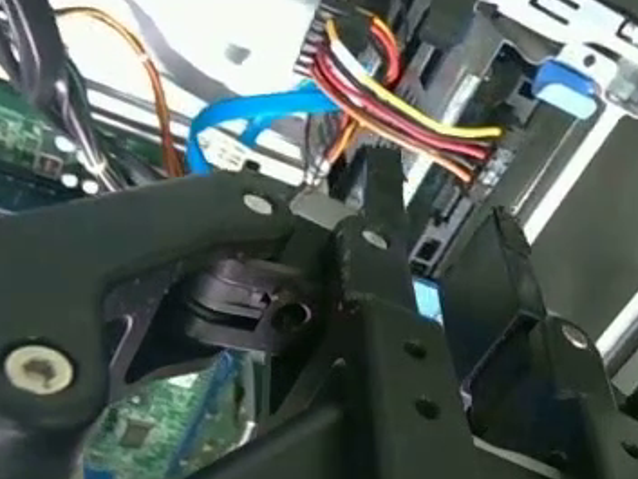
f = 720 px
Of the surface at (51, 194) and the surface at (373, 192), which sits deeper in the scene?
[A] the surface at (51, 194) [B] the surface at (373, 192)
A

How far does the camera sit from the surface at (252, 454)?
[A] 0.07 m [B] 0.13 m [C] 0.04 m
A

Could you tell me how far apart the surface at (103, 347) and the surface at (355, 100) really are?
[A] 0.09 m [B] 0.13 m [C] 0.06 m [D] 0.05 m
B

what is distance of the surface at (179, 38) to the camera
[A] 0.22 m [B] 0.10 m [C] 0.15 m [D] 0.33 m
D

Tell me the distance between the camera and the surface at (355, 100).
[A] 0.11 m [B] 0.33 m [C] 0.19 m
C

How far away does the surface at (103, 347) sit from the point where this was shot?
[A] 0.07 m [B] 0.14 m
A

